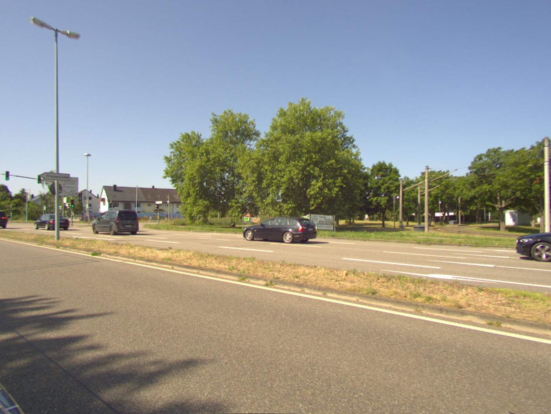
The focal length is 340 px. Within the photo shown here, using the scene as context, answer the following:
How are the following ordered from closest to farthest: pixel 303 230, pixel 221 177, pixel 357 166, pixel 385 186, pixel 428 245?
pixel 303 230 < pixel 428 245 < pixel 357 166 < pixel 221 177 < pixel 385 186

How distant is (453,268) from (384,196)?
52593 millimetres

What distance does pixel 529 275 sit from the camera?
28.5ft

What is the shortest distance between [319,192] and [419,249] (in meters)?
18.8

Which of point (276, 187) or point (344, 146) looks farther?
point (344, 146)

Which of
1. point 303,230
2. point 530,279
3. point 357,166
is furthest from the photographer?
point 357,166

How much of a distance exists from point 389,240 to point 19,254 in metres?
18.6

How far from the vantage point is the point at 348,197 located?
40.3m

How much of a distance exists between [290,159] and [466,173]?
84.5 ft

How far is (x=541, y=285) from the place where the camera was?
7124 millimetres

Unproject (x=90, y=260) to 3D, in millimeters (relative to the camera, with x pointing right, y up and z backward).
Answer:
(-5747, -1616, -10382)

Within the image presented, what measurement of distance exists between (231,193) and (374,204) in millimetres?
22768

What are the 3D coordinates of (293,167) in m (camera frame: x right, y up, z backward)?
(1.79, 3.83, -34.59)

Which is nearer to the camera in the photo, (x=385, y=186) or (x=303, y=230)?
(x=303, y=230)

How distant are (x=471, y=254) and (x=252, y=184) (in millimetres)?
27952

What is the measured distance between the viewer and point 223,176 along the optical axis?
4602cm

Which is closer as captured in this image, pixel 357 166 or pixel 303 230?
pixel 303 230

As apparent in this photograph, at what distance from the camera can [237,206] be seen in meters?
43.9

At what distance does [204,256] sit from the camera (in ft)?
33.0

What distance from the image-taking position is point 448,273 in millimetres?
8507

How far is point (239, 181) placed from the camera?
45.3m

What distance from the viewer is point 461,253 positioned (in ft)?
48.2

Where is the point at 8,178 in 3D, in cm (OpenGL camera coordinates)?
(-3462, 359, -4266)
